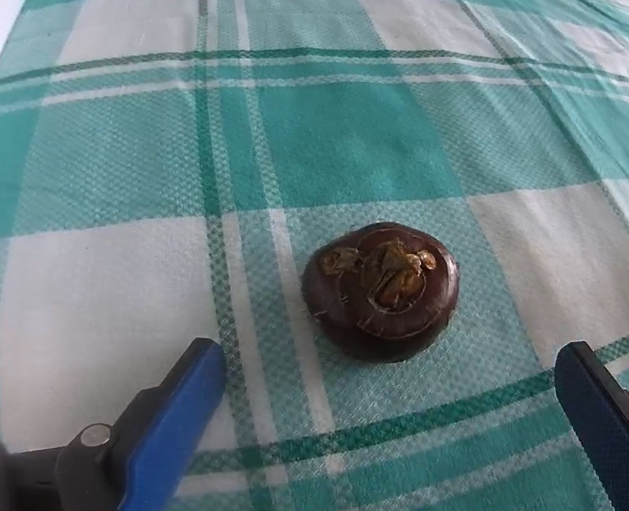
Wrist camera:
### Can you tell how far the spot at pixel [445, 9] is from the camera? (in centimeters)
25.4 centimeters

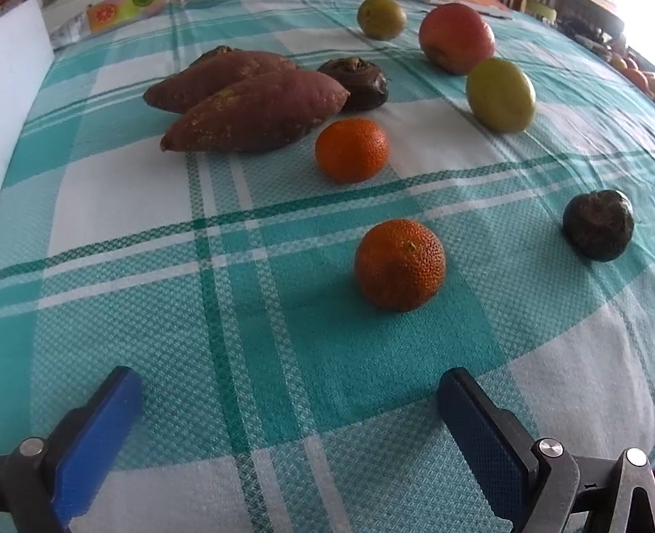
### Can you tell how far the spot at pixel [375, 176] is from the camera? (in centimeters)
17.4 centimeters

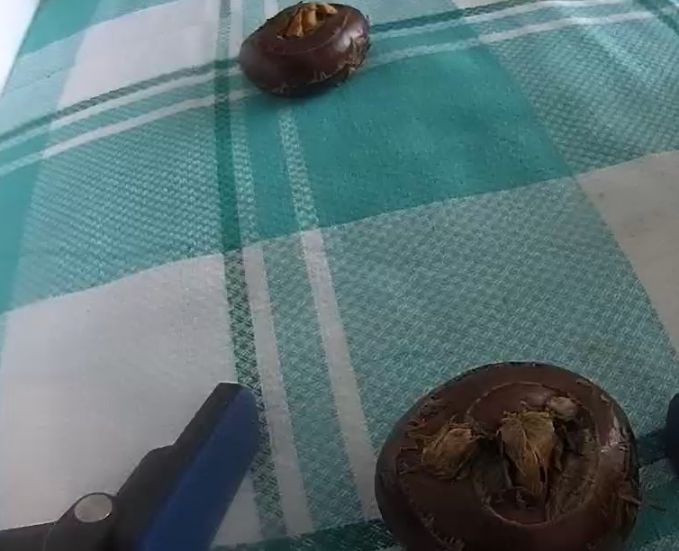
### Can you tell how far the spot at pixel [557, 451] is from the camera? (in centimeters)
8.2 centimeters

